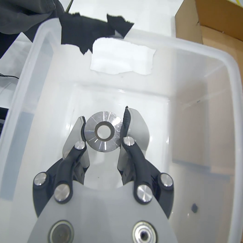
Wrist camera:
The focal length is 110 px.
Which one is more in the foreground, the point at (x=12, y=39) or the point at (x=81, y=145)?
point at (x=81, y=145)
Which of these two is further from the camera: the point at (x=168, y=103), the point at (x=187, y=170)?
point at (x=168, y=103)
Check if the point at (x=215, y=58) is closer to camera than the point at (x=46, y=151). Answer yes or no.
yes
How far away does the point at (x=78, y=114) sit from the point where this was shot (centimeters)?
17.3
